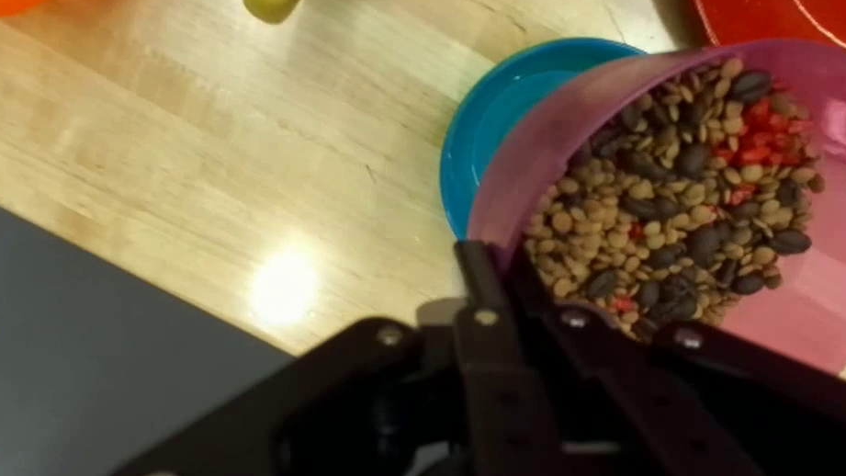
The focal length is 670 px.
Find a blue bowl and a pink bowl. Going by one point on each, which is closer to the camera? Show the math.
Blue bowl: pixel (540, 67), depth ~ 32.7 cm
Pink bowl: pixel (809, 320), depth ~ 20.2 cm
Compare the depths: 20.2 < 32.7
Answer: pink bowl
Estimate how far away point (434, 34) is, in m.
0.34
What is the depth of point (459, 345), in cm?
11.7
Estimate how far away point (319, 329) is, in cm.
39.8
